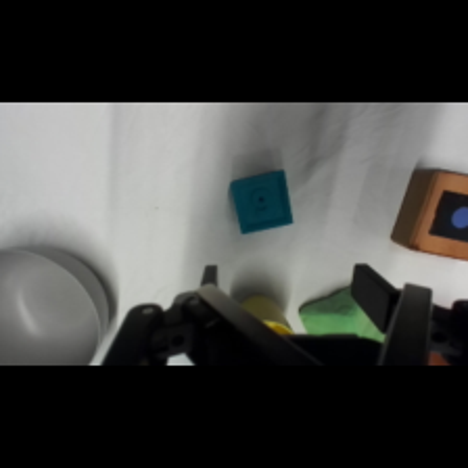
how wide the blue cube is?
5.4 cm
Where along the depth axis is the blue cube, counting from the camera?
26.0 cm
